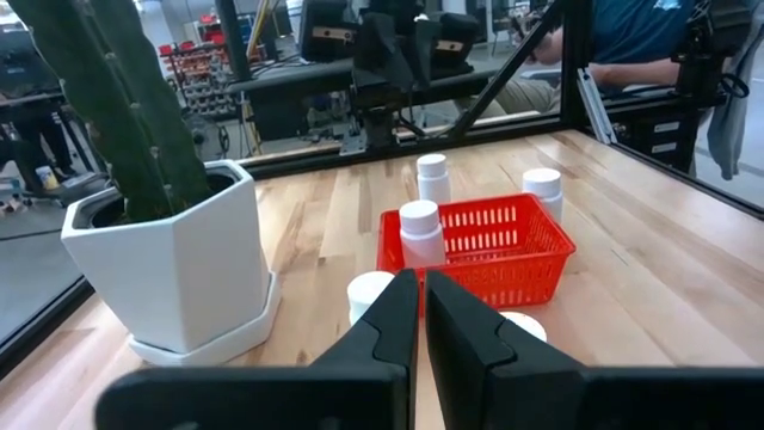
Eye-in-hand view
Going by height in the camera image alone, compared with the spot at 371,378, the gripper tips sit higher.
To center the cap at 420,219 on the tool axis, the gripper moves 2 cm to the right and 6 cm down.
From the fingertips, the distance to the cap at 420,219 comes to 23 cm.
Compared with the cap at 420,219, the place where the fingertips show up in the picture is lower.
